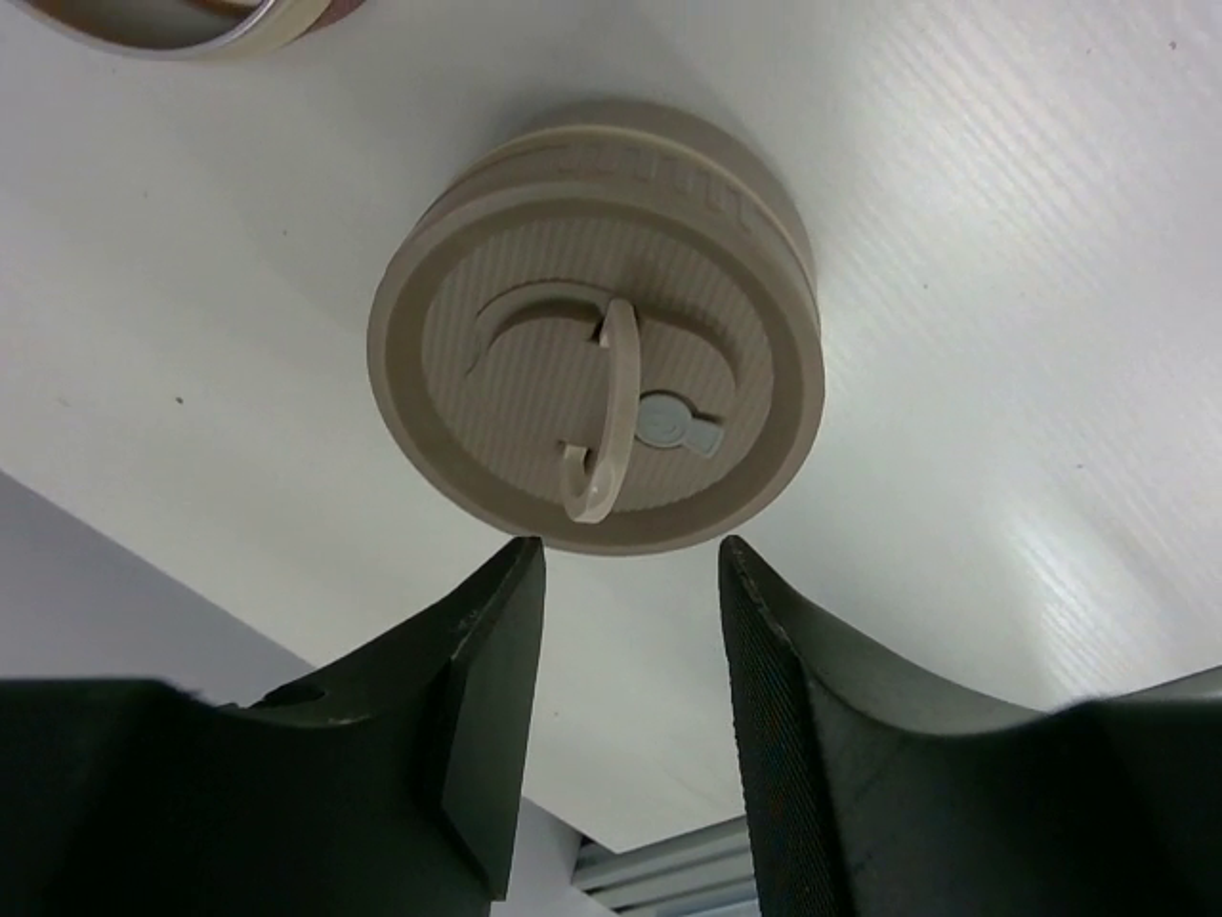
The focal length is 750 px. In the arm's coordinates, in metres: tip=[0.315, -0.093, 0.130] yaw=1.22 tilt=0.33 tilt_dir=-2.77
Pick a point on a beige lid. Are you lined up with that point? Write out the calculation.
Beige lid: at (596, 358)
Spot straight below the gripper: (671, 419)
Gap right in the picture ≈ -0.018 m
Gap up in the picture ≈ 0.017 m
Picture right, in the arm's axes = (cos(yaw), sin(yaw)) = (cos(1.22), sin(1.22)) = (0.344, 0.939)
Picture up, in the arm's axes = (-sin(yaw), cos(yaw)) = (-0.939, 0.344)
Move = gap right × picture right + gap up × picture up = -0.018 × (0.344, 0.939) + 0.017 × (-0.939, 0.344) = (-0.022, -0.011) m
Target = tip + move = (0.315, -0.093) + (-0.022, -0.011) = (0.293, -0.104) m
Distance to move = √((-0.022)² + (-0.011)²) = 0.025 m
Lined up (within 0.02 m)? 0.025 ≥ 0.02, so no
